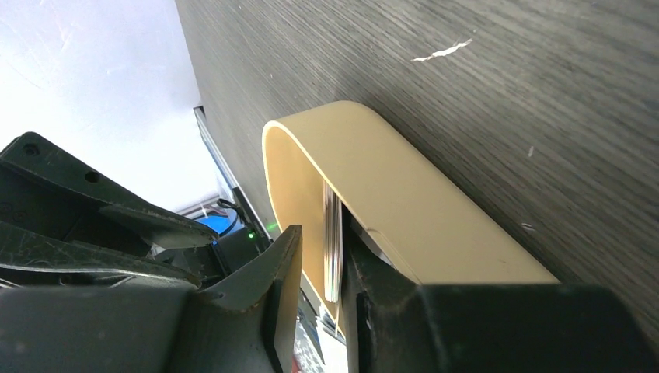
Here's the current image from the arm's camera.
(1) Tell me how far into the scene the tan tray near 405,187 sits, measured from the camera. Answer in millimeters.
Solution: About 114 mm.
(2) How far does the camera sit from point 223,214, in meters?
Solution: Point 223,214 sits about 0.715 m away.
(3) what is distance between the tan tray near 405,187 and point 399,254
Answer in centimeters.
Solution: They're about 2.6 cm apart.
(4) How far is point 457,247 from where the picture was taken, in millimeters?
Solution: Point 457,247 sits about 100 mm away.
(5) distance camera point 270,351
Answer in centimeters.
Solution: Estimated at 6.7 cm.
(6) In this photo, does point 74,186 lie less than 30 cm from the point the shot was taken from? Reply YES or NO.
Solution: YES
